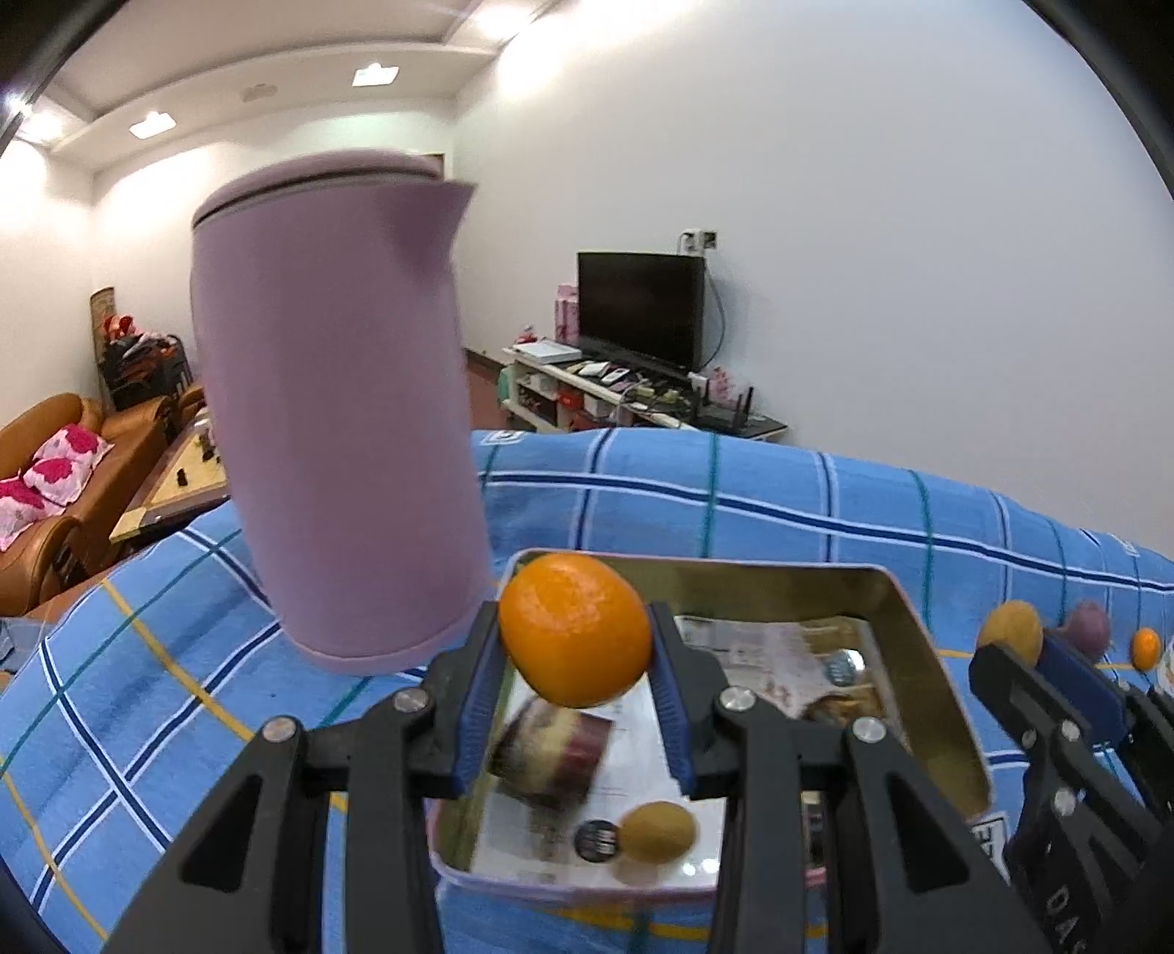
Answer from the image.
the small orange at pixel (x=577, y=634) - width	0.034 m
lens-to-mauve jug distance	0.125 m
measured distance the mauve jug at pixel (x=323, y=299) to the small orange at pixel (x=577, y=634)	0.134 m
